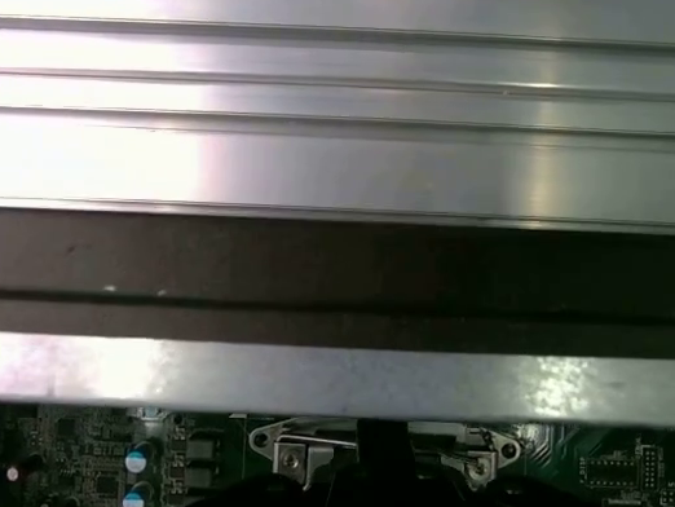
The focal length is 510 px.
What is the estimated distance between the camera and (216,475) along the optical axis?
19.8 cm

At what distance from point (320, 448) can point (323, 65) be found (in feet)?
0.51

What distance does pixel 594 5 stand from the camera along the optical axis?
21.2cm

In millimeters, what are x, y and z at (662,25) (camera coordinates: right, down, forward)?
(139, -98, 211)

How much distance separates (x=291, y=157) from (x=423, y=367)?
0.18m

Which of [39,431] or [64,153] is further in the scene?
[64,153]

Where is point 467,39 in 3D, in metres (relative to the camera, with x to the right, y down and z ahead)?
(0.056, -0.091, 0.214)

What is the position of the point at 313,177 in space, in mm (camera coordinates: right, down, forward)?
(-10, -33, 224)

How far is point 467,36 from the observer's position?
0.21 m

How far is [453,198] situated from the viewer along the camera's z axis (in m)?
0.22

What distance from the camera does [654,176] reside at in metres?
0.22

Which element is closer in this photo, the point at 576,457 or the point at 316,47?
the point at 576,457

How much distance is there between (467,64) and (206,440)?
0.19 meters

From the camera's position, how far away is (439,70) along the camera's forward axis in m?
0.22

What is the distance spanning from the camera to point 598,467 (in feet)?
0.64

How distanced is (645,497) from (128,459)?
0.642 feet

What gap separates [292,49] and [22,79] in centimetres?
11.7

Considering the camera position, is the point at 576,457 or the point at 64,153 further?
the point at 64,153

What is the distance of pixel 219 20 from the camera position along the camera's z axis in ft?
0.71

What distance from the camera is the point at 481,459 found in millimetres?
192

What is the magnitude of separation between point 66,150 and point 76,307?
0.665 ft
